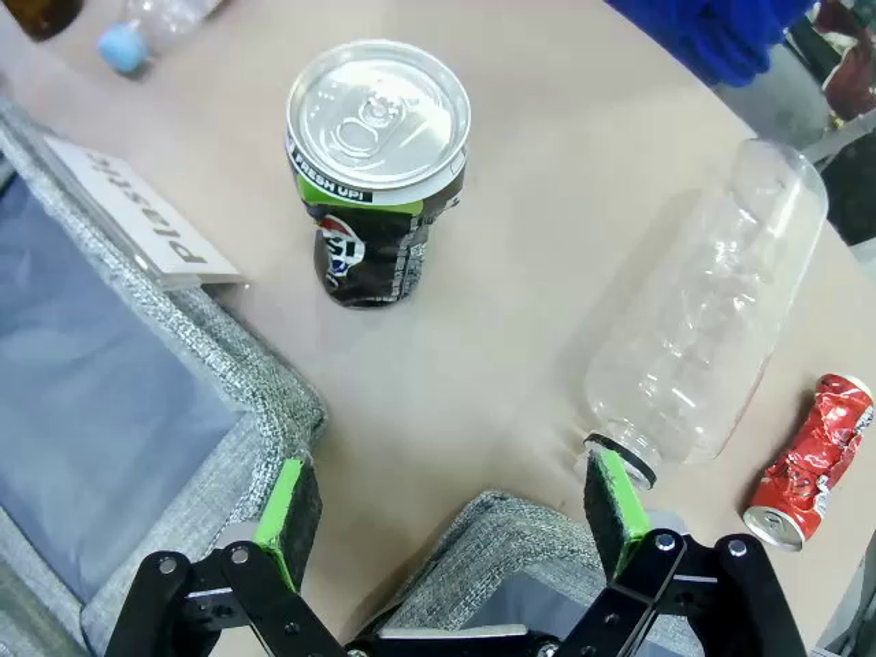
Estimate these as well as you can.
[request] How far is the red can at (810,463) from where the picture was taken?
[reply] About 26 cm.
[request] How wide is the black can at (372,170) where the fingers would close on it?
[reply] About 5 cm.
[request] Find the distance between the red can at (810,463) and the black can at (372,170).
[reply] About 32 cm.
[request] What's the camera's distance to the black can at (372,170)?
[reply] About 13 cm.
